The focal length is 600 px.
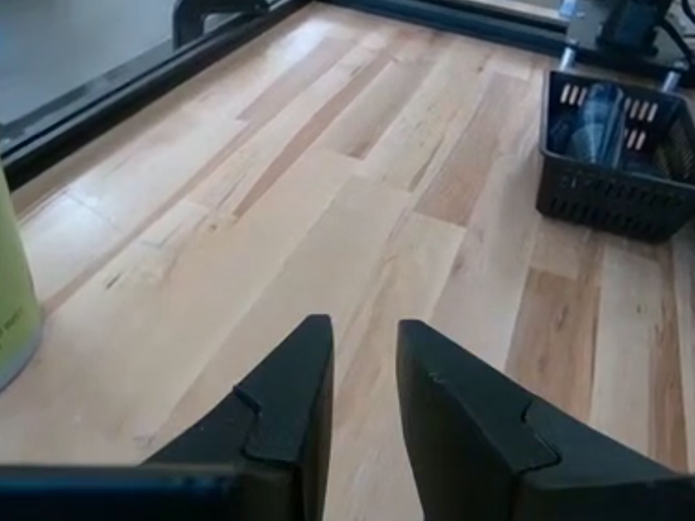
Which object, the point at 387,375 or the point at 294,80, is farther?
the point at 294,80

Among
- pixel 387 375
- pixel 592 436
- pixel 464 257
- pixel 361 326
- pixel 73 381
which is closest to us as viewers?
pixel 592 436

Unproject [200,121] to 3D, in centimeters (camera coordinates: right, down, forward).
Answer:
(-12.0, -11.3, 47.7)

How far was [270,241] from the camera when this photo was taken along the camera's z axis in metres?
0.371

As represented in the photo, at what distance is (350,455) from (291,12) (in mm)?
581

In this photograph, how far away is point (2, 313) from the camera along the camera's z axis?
24.5 centimetres

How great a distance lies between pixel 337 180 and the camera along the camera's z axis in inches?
17.05

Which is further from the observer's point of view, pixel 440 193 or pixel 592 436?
pixel 440 193

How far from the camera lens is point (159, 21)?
9.702 ft

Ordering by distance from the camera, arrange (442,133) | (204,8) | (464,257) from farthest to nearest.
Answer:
1. (204,8)
2. (442,133)
3. (464,257)

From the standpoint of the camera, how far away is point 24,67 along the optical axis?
2422mm

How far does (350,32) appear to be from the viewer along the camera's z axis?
2.204 ft

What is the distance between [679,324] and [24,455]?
350 millimetres

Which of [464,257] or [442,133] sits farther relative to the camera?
[442,133]

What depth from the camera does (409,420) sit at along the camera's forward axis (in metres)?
0.095

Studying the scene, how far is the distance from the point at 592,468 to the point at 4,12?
139.74 inches

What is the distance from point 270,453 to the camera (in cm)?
6.1

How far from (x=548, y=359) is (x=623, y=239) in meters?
0.144

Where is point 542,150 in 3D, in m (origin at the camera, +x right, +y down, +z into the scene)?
(0.124, -0.071, 0.390)

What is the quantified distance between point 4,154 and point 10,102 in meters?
2.168

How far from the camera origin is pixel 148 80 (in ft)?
1.609

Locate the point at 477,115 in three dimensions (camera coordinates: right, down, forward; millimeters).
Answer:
(117, -131, 546)

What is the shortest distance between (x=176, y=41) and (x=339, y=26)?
0.189 metres
